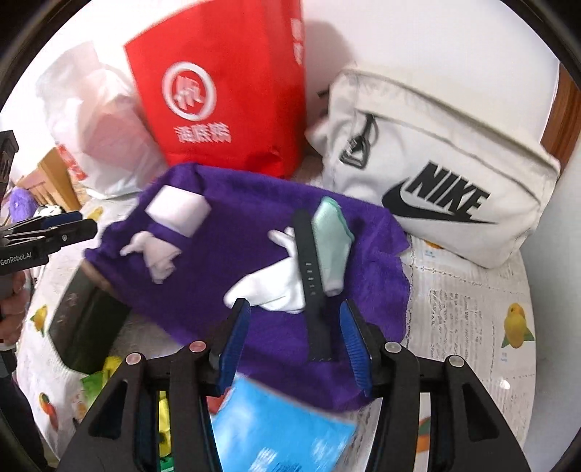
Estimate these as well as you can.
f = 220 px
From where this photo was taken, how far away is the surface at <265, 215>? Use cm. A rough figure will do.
28 cm
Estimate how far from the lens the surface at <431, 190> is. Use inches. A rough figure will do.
8 in
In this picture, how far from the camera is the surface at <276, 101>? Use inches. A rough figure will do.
8 in
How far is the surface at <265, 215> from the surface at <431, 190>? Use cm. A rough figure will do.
20 cm
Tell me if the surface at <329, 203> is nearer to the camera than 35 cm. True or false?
true
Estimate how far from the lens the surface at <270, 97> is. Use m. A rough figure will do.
0.20 m
